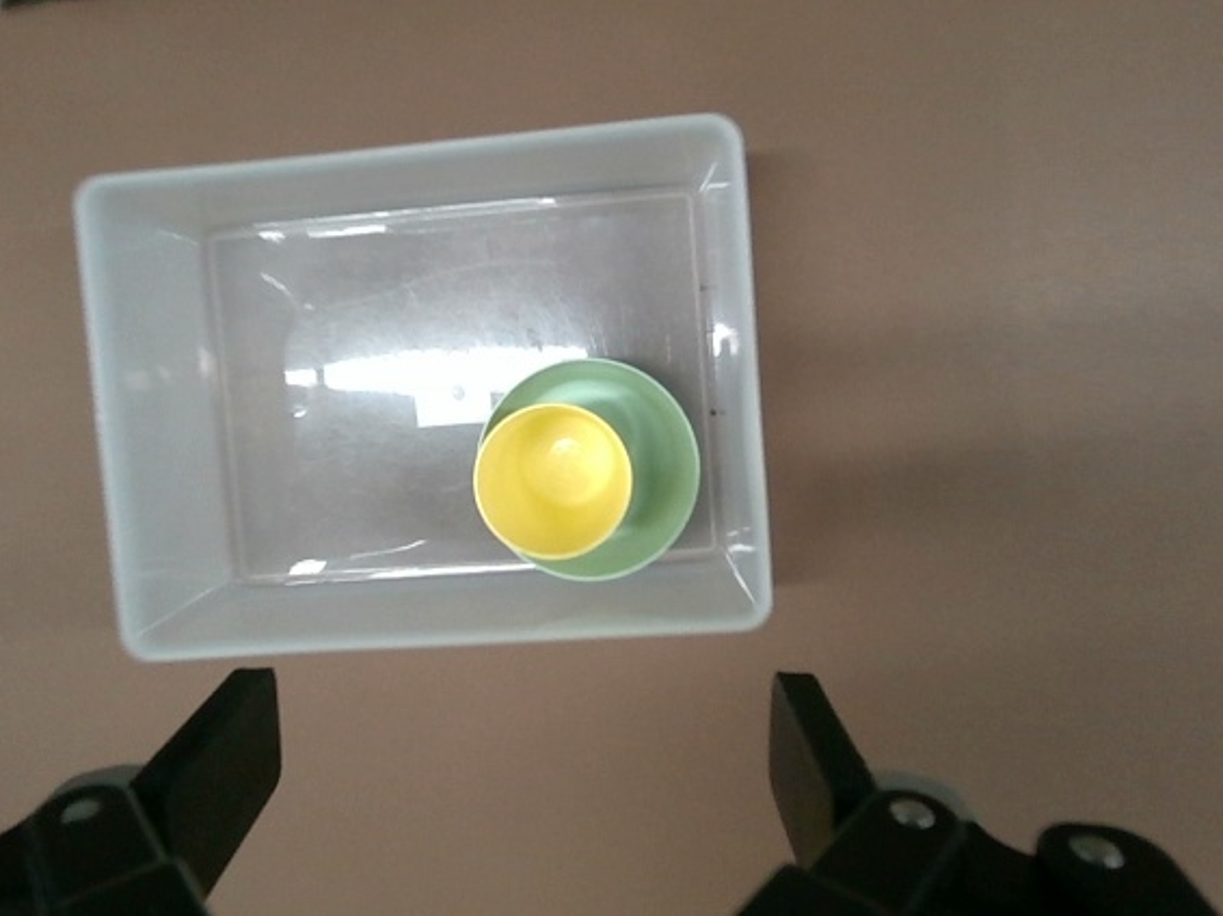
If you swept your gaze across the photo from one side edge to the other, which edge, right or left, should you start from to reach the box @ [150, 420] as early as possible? Left.
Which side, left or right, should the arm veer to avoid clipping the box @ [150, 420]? Right.
